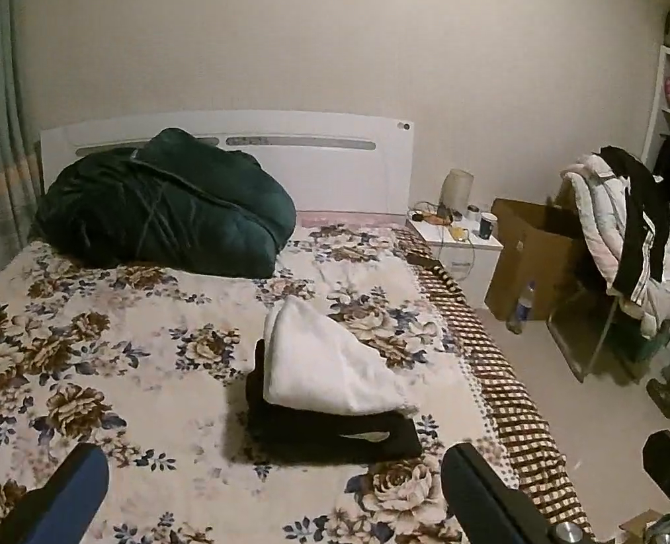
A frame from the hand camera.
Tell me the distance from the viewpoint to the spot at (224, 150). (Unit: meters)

It's 1.580 meters away.

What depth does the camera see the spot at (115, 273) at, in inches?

47.7 inches or so.

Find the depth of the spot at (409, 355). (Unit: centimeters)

107.2 centimeters or so.

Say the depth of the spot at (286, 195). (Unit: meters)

The camera is 1.605 meters from the spot at (286, 195).

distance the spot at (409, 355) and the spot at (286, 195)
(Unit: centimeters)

Around 84.9 centimeters, point to point.

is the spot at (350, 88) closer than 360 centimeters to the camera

yes

